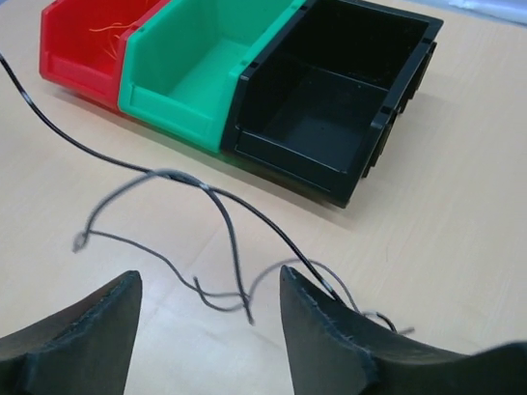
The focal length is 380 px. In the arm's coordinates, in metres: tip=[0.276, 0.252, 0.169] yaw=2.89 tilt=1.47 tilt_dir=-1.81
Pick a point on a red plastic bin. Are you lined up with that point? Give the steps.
Red plastic bin: pixel (87, 28)
Spot straight below the gripper: (240, 370)
Error right in the picture ≈ -0.155 m
Error up in the picture ≈ 0.360 m
Picture right, in the arm's axes = (cos(yaw), sin(yaw)) = (cos(2.89), sin(2.89)) = (-0.969, 0.249)
Picture up, in the arm's axes = (-sin(yaw), cos(yaw)) = (-0.249, -0.969)
Move = error right × picture right + error up × picture up = -0.155 × (-0.969, 0.249) + 0.360 × (-0.249, -0.969) = (0.061, -0.387) m
Target = tip + move = (0.276, 0.252) + (0.061, -0.387) = (0.337, -0.135) m
Distance to move = √(0.061² + (-0.387)²) = 0.392 m
Lined up (within 0.02 m)? 0.392 ≥ 0.02, so no
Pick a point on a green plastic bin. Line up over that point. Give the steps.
Green plastic bin: pixel (187, 57)
Spot straight below the gripper: (240, 370)
Error right in the picture ≈ -0.044 m
Error up in the picture ≈ 0.322 m
Picture right, in the arm's axes = (cos(yaw), sin(yaw)) = (cos(2.89), sin(2.89)) = (-0.969, 0.249)
Picture up, in the arm's axes = (-sin(yaw), cos(yaw)) = (-0.249, -0.969)
Move = error right × picture right + error up × picture up = -0.044 × (-0.969, 0.249) + 0.322 × (-0.249, -0.969) = (-0.038, -0.323) m
Target = tip + move = (0.276, 0.252) + (-0.038, -0.323) = (0.238, -0.071) m
Distance to move = √((-0.038)² + (-0.323)²) = 0.325 m
Lined up before the move (within 0.02 m)? 0.325 ≥ 0.02, so no
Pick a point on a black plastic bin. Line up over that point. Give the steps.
Black plastic bin: pixel (318, 102)
Spot straight below the gripper: (240, 370)
Error right in the picture ≈ 0.090 m
Error up in the picture ≈ 0.256 m
Picture right, in the arm's axes = (cos(yaw), sin(yaw)) = (cos(2.89), sin(2.89)) = (-0.969, 0.249)
Picture up, in the arm's axes = (-sin(yaw), cos(yaw)) = (-0.249, -0.969)
Move = error right × picture right + error up × picture up = 0.090 × (-0.969, 0.249) + 0.256 × (-0.249, -0.969) = (-0.151, -0.226) m
Target = tip + move = (0.276, 0.252) + (-0.151, -0.226) = (0.125, 0.026) m
Distance to move = √((-0.151)² + (-0.226)²) = 0.272 m
Lined up before the move (within 0.02 m)? 0.272 ≥ 0.02, so no
